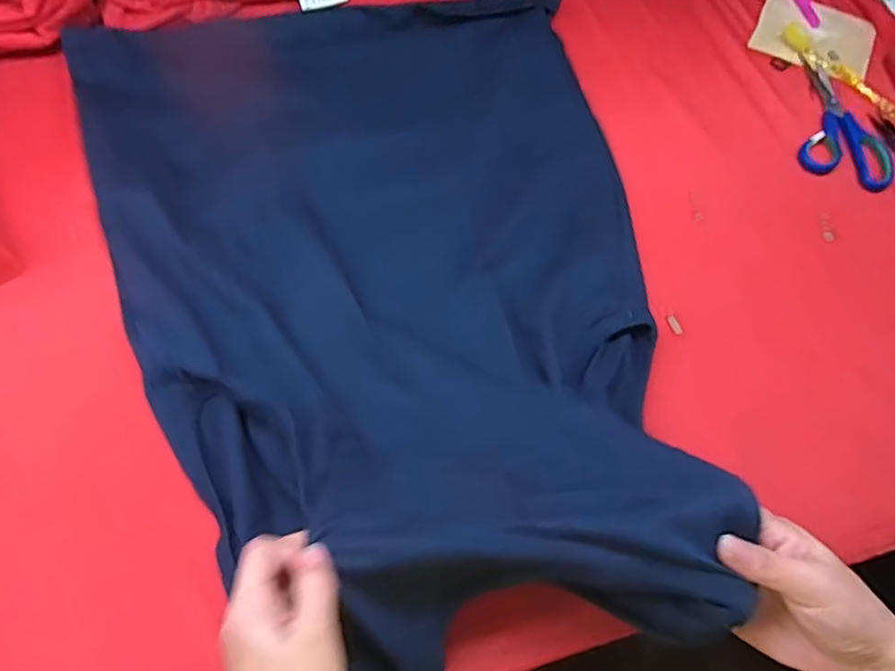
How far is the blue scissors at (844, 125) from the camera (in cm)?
63.0
